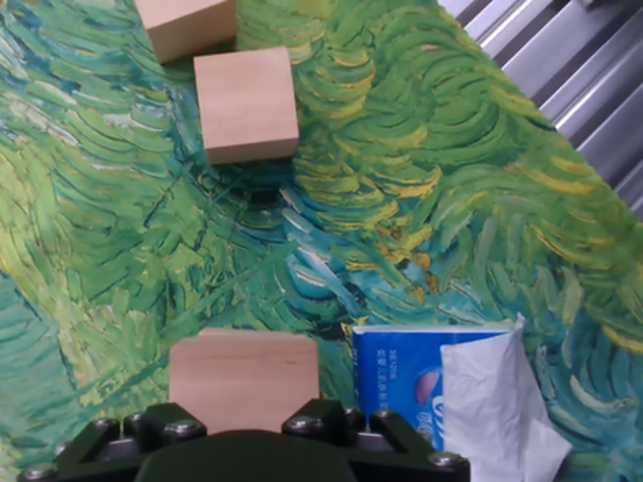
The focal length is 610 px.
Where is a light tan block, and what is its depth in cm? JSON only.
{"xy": [243, 79], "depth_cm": 38.6}
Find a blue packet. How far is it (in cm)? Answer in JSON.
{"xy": [397, 351], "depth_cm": 38.3}
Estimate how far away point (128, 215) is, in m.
0.43
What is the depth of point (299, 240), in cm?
43.4
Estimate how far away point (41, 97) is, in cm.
43.9
